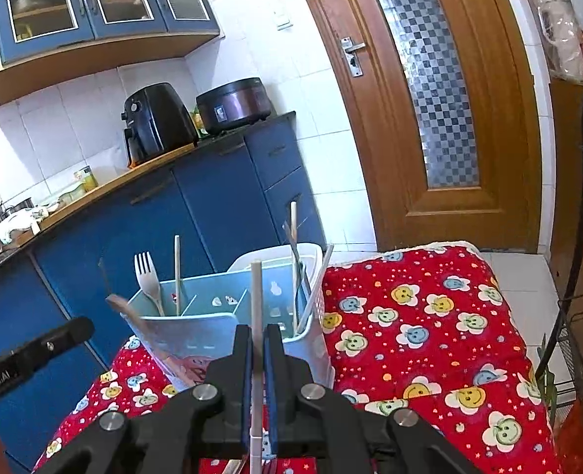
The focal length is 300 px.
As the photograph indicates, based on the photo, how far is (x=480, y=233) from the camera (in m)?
1.22

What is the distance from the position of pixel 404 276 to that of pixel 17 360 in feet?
1.42

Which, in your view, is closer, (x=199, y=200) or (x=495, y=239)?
(x=199, y=200)

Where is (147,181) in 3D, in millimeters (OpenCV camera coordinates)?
(-382, -156, 740)

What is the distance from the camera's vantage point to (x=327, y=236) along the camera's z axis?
5.471ft

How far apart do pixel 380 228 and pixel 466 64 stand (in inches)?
34.69

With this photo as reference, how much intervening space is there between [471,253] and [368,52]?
102.8 centimetres

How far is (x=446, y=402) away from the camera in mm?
213

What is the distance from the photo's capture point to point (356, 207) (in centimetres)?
150.4

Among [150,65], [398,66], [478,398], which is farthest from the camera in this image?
[150,65]

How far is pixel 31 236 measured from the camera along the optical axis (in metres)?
0.44

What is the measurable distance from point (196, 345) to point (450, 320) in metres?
0.28

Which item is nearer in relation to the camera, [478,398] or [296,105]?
[478,398]

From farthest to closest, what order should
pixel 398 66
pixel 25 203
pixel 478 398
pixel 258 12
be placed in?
1. pixel 258 12
2. pixel 398 66
3. pixel 25 203
4. pixel 478 398

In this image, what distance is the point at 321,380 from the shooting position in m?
0.26

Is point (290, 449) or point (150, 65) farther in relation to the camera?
point (150, 65)

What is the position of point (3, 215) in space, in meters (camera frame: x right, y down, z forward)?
(-0.923, -0.093, 0.644)

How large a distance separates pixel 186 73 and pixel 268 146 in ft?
2.52

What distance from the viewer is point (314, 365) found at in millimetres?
252

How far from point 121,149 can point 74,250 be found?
0.76 metres

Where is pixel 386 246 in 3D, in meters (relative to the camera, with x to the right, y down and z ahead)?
(0.485, 0.043, 1.496)

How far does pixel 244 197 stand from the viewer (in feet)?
3.59

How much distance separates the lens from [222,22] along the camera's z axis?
1.25 meters
